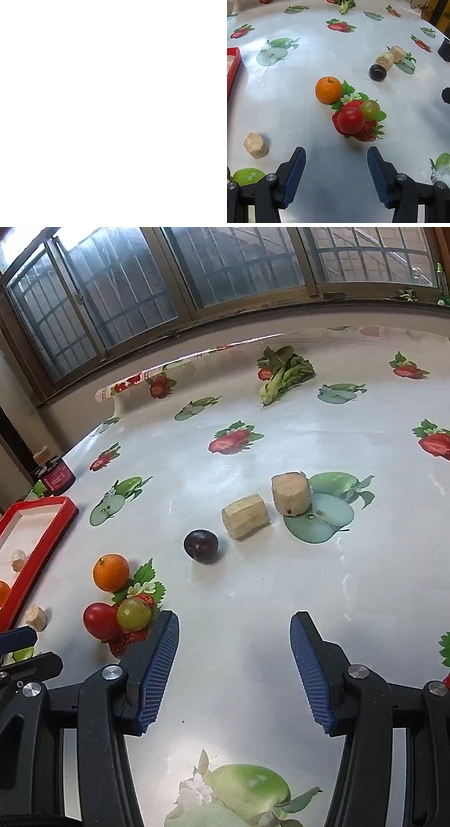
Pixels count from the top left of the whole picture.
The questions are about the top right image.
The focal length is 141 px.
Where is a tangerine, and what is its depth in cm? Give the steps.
Location: (328, 90)
Edge pixels: (314, 90), (342, 90)
Size in the image = 342 - 314 = 28 px
Actual size ≈ 3.4 cm
Depth = focal length * actual size / size in the image = 141 * 3.4 / 28 = 17.1 cm
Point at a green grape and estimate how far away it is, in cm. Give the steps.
Location: (370, 110)
Edge pixels: (366, 100), (375, 119)
Size in the image = sqrt((375 - 366)^2 + (119 - 100)^2) = 21 px
Actual size ≈ 2.6 cm
Depth = focal length * actual size / size in the image = 141 * 2.6 / 21 = 17.5 cm
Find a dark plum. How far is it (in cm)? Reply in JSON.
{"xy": [378, 72], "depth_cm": 20.7}
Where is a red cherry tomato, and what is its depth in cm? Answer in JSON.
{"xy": [351, 120], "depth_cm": 14.8}
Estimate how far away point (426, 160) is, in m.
0.161
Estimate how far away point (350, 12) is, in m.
0.379
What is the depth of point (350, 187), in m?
0.136
